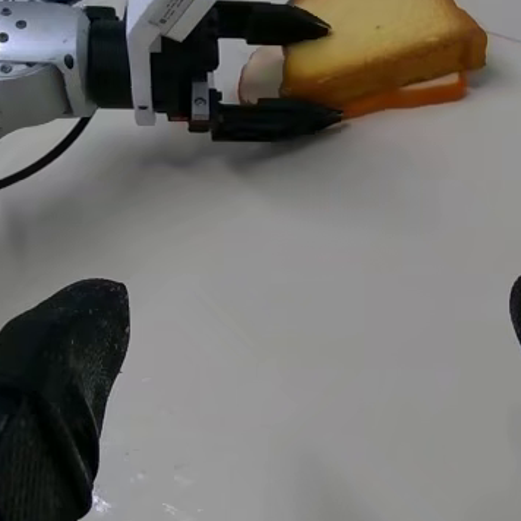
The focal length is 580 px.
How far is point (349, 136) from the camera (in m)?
0.324
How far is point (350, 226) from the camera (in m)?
0.276
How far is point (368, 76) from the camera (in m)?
0.319
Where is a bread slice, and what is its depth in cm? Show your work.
Location: (403, 34)
Edges: (285, 58), (458, 8)
Size in pixels = sqrt((458 - 285)^2 + (58 - 8)^2) = 180 px
Actual size ≈ 10.1 cm
Distance from the camera = focal length * actual size / size in pixels = 580 * 10.1 / 180 = 32.5 cm
